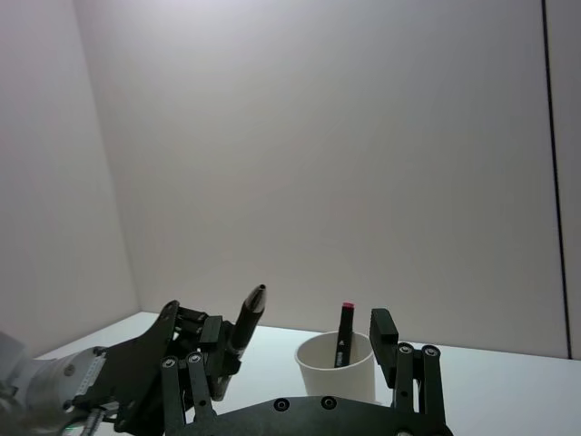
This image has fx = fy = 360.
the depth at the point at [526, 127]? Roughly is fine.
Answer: 46 centimeters
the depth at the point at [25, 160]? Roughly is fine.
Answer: 76 centimeters
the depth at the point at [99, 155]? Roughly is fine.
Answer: 90 centimeters
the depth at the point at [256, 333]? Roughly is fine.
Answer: 73 centimeters
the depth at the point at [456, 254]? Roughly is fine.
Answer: 54 centimeters
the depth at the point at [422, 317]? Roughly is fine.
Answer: 58 centimeters
